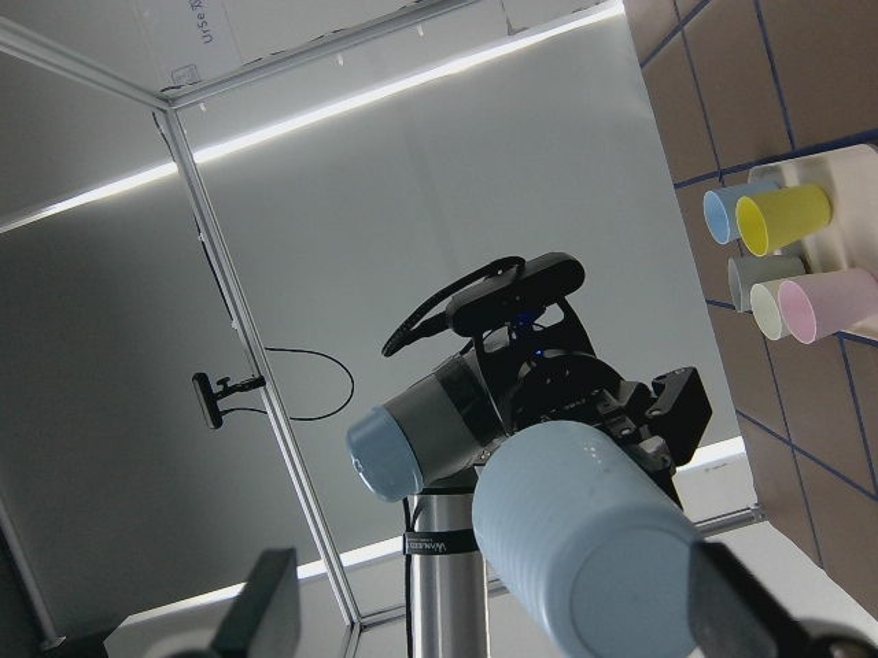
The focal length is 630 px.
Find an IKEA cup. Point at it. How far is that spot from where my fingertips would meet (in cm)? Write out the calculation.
Where the fingertips would meet: at (489, 563), depth ≈ 16.0 cm
IKEA cup: at (778, 218), depth ≈ 74.9 cm
Forward = object depth − fingertip depth = 74.9 − 16.0 = 58.9 cm
Right of the fingertips ≈ 38.2 cm
Down from the fingertips ≈ -18.6 cm
Distance = √(forward² + right² + down²) = √(58.9² + 38.2² + (-18.6)²) = 72.6 cm
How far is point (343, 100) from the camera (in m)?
2.455
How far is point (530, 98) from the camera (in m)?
2.412
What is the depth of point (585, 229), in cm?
246.0
